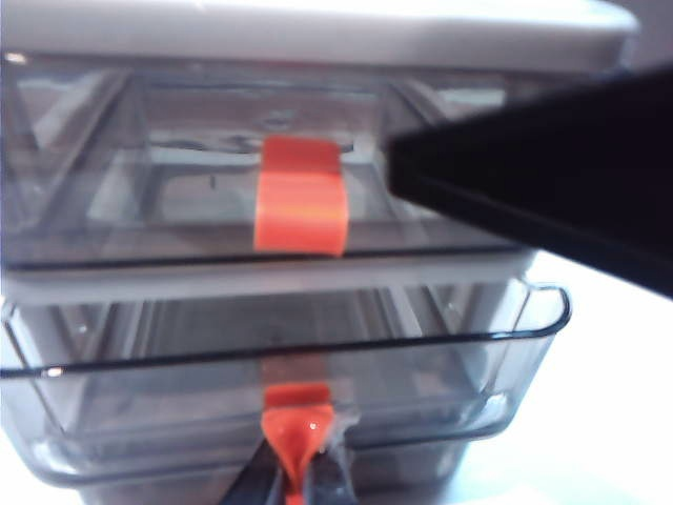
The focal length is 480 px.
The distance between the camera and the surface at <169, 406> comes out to thirteen centimetres.
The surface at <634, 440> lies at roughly twenty-one centimetres from the camera.
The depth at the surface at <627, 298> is thirty centimetres.
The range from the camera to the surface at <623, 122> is seven centimetres.
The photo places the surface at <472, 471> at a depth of nineteen centimetres.
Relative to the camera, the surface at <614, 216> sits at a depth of seven centimetres.
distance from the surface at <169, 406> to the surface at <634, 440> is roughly nineteen centimetres
